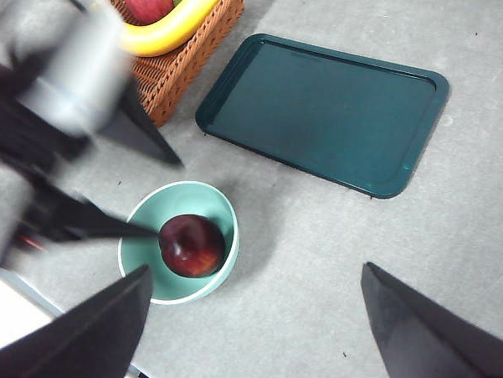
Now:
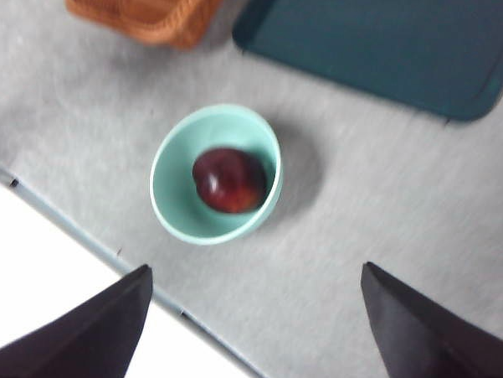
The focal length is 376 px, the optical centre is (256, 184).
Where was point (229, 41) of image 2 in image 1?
[193, 124]
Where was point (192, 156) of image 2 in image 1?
[159, 223]
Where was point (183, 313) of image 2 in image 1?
[140, 374]
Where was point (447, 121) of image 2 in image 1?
[371, 197]
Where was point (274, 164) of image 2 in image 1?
[231, 231]
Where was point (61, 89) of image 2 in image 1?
hidden
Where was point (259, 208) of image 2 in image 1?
[218, 271]
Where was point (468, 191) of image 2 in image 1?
[390, 255]
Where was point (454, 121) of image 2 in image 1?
[376, 198]
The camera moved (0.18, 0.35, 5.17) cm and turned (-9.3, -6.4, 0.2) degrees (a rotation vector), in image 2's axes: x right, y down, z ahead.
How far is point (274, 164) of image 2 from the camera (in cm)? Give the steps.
In image 1: (231, 231)
Lens distortion: small
Corrected for the turn = (231, 231) rotated by (9.3, 6.4, -0.2) degrees = (273, 170)
Disparity in y = 170 - 164 = 6 px, too small to triangulate
Depth by eye ≈ 33.4 cm
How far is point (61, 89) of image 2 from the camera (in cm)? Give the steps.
In image 1: hidden, so can't triangulate
Depth by eye ≈ 49.5 cm
